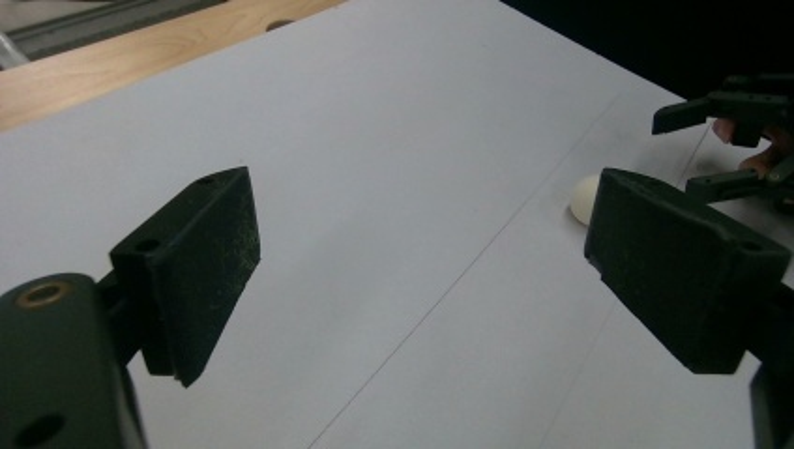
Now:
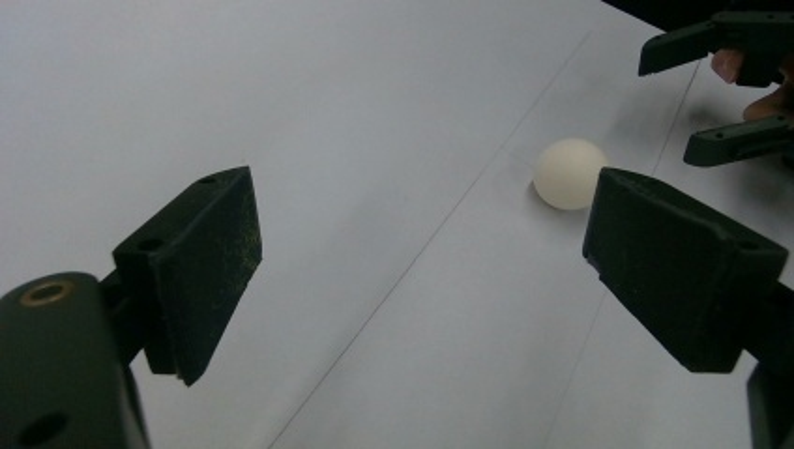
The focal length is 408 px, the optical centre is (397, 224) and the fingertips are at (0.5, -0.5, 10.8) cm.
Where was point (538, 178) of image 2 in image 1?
[574, 203]
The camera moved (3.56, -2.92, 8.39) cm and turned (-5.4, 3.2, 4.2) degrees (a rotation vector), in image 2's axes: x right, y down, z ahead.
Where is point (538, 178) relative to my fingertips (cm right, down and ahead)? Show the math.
Match in image 1: (574, 203)
Lens distortion: small
Without the rotation = (574, 203) rotated by (5.4, -3.2, -4.2) degrees = (546, 153)
Shift in y = 153 - 178 = -25 px
Pixels from centre = 153 - 224 = -71 px
Depth = (focal length × move down - pixels from centre × move ahead) / shift = (408 × (-2.92) - (-71) × 8.39) / (-25) = (-1191.36 - (-595.69)) / (-25) = -595.67 / (-25) = 23.8 cm
Right of the camera = (x - centre x) × depth / focal length = (538 - 397) × 23.8 / 408 = 8.2 cm
Down from the camera = (y - centre y) × depth / focal length = (178 - 224) × 23.8 / 408 = -2.7 cm
Offset = (right, down, depth) - fingertips = (8.2, -2.7, 23.8) - (0.5, -0.5, 10.8) = (7.7, -2.2, 13.0) cm
Is that point where the fingertips would close? no
